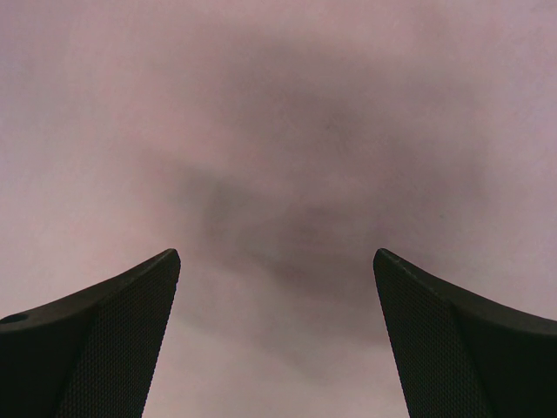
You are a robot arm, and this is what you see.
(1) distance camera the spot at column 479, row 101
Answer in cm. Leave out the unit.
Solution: 13.2
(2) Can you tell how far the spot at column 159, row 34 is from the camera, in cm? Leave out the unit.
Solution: 15.2
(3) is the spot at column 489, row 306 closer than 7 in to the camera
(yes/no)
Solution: yes
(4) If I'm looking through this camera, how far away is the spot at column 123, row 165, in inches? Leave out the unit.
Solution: 6.9
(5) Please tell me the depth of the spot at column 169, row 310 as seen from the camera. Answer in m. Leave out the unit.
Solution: 0.135
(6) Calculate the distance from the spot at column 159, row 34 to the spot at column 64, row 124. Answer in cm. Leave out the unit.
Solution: 7.1
